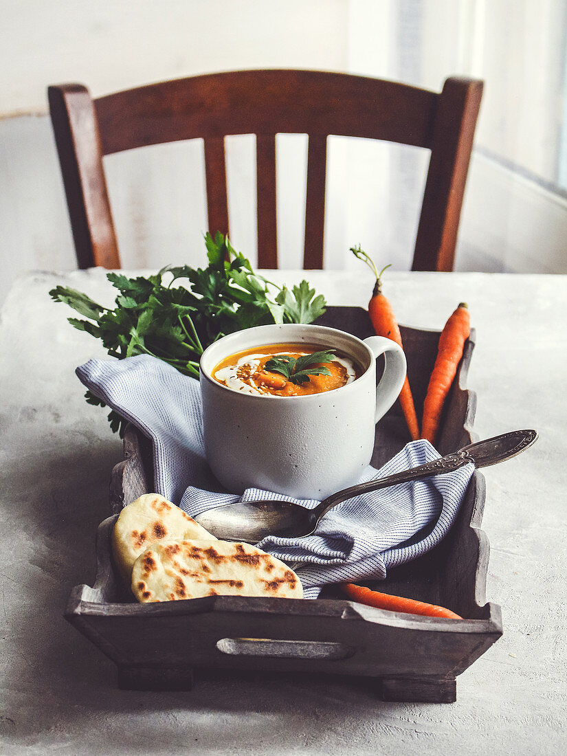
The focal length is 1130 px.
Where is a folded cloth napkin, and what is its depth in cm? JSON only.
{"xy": [337, 533], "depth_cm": 64.0}
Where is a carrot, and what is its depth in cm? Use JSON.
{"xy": [390, 332], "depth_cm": 80.5}
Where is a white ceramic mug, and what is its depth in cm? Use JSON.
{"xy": [297, 423], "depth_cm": 64.9}
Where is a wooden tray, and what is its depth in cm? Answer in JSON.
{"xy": [322, 618], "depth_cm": 52.9}
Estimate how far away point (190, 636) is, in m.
0.549
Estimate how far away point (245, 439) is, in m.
0.659
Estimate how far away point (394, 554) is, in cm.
63.9
